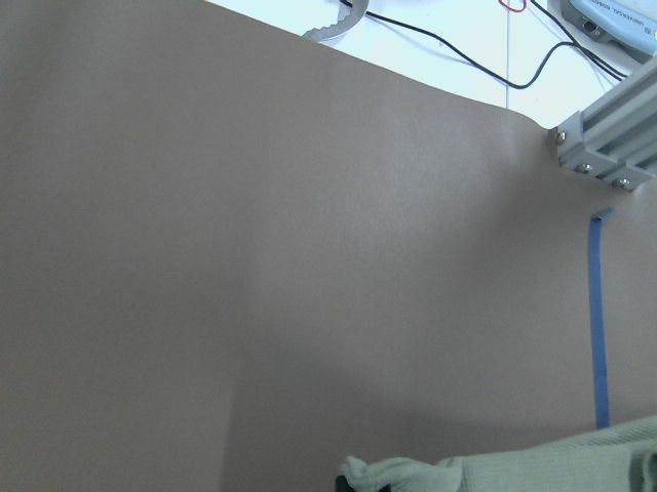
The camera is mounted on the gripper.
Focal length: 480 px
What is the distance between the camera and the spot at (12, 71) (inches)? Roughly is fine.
Maybe 9 in.
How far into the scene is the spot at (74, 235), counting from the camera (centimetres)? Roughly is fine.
It's 22 cm away.
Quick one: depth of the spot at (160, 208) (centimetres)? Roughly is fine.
24 cm from the camera.
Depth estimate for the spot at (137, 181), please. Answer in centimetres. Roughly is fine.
Its depth is about 24 cm.
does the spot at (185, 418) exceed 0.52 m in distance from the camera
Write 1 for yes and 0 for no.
0
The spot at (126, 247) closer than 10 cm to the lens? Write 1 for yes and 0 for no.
0
